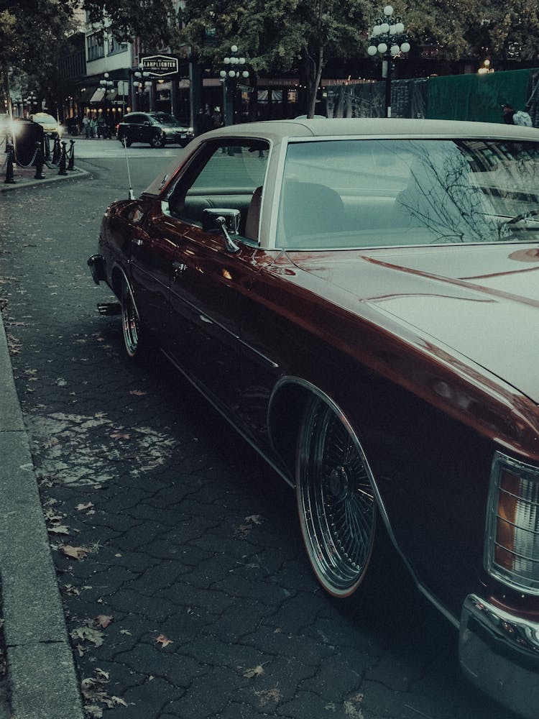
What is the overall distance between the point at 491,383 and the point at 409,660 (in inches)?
45.7

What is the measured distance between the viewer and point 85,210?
53.2ft

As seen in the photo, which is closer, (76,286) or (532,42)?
(76,286)

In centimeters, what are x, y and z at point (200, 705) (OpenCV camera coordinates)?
(-21, 103, 254)

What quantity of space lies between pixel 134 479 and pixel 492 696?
2500mm

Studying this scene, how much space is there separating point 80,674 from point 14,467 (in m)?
1.69

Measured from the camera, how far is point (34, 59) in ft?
116

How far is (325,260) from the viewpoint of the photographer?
3262 millimetres

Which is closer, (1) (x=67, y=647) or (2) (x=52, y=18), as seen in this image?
(1) (x=67, y=647)

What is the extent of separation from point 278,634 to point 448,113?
75.0 feet

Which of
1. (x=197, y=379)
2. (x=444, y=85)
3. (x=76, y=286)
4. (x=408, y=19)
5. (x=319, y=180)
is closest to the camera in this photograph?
(x=319, y=180)

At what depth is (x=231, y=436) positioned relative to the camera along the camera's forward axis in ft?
15.6

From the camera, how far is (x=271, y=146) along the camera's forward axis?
3.76 m

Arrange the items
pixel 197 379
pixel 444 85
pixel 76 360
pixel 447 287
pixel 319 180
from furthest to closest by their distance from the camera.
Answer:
pixel 444 85, pixel 76 360, pixel 197 379, pixel 319 180, pixel 447 287

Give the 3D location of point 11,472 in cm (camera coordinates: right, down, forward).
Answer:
(-125, 55, 412)

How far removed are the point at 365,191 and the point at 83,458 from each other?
2039 millimetres

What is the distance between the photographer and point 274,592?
316 cm

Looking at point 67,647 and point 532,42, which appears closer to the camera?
point 67,647

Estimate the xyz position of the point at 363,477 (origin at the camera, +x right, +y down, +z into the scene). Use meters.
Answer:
(0.31, 0.38, 2.79)

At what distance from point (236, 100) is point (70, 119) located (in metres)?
23.4

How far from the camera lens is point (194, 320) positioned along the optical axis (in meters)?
4.09

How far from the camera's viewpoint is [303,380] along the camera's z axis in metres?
2.83

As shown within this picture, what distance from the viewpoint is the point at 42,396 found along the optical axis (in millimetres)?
5453
